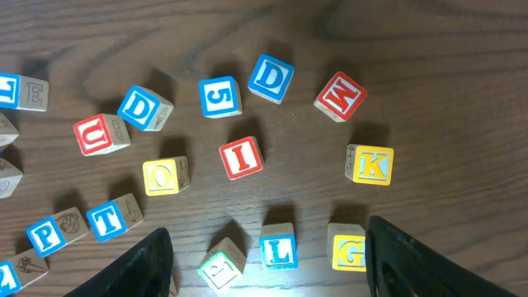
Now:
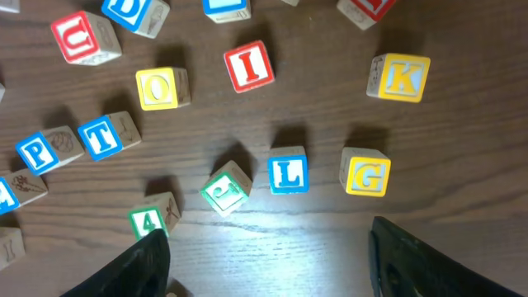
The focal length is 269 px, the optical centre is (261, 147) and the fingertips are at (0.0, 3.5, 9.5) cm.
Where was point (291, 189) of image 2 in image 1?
[282, 265]
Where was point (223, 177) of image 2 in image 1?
[219, 256]
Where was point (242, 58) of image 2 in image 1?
[234, 151]
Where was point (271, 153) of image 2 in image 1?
[263, 230]
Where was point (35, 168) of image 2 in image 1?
[42, 250]
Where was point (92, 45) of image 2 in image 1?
[107, 141]
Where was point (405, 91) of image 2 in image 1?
[376, 177]
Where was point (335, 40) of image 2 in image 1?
[314, 130]
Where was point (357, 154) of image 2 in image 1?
[340, 232]
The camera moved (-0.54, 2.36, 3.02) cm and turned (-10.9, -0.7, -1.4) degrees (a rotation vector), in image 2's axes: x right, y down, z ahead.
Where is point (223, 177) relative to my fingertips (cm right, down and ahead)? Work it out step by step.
Same point in image 1: (219, 256)
Lens distortion: small
Corrected for the turn = (219, 256) rotated by (10.9, 0.7, 1.4) degrees = (223, 199)
Parallax in y = 199 − 177 = 22 px
Pixels from centre = 199 − 147 = 52 px
Depth = (focal length × move down − pixels from centre × move ahead) ÷ parallax = (269 × 2.36 − 52 × 3.02) ÷ 22 = (634.84 − 157.04) ÷ 22 = 477.8 ÷ 22 = 21.7 cm
Right of the camera = (x − centre x) × depth ÷ focal length = (223 − 261) × 21.7 ÷ 269 = -3.1 cm
Down from the camera = (y − centre y) × depth ÷ focal length = (177 − 147) × 21.7 ÷ 269 = 2.4 cm
From the fingertips = (right, down, depth) − fingertips = (-3.1, 2.4, 21.7) − (0.0, 3.5, 9.5) = (-3.1, -1.1, 12.2) cm
Would the fingertips close on that exact spot? no
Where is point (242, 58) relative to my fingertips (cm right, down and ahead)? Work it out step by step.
Same point in image 1: (234, 151)
Lens distortion: small
Corrected for the turn = (234, 151) rotated by (10.9, 0.7, 1.4) degrees = (237, 99)
Parallax in y = 99 − 58 = 41 px
Pixels from centre = 99 − 147 = -48 px
Depth = (focal length × move down − pixels from centre × move ahead) ÷ parallax = (269 × 2.36 − (-48) × 3.02) ÷ 41 = (634.84 − (-144.96)) ÷ 41 = 779.8 ÷ 41 = 19.0 cm
Right of the camera = (x − centre x) × depth ÷ focal length = (242 − 261) × 19.0 ÷ 269 = -1.3 cm
Down from the camera = (y − centre y) × depth ÷ focal length = (58 − 147) × 19.0 ÷ 269 = -6.3 cm
From the fingertips = (right, down, depth) − fingertips = (-1.3, -6.3, 19.0) − (0.0, 3.5, 9.5) = (-1.3, -9.8, 9.5) cm
Would the fingertips close on that exact spot? no
